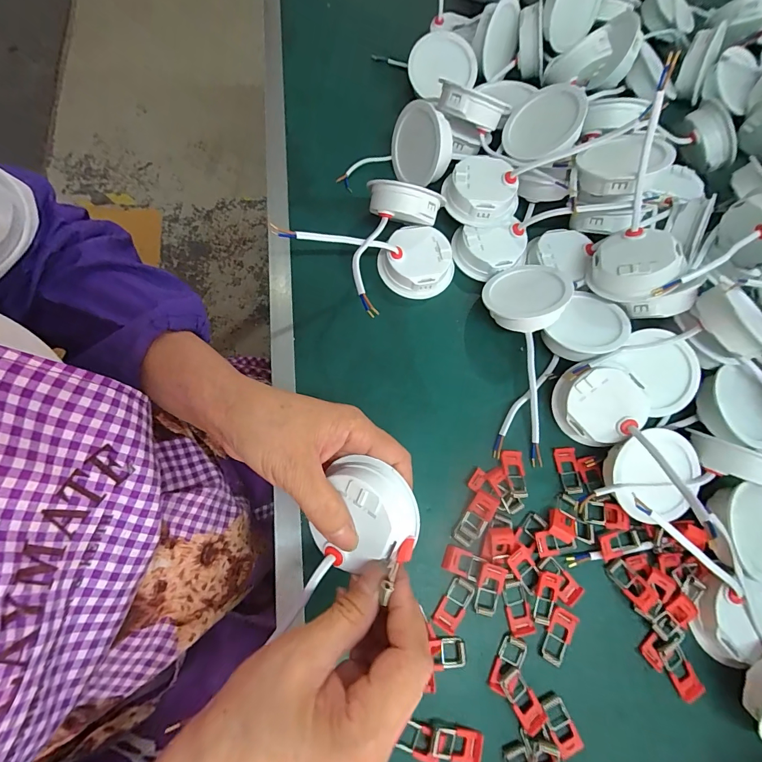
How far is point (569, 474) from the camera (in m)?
0.315
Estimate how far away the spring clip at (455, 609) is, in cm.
28.2
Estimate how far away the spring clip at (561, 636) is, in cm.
28.0
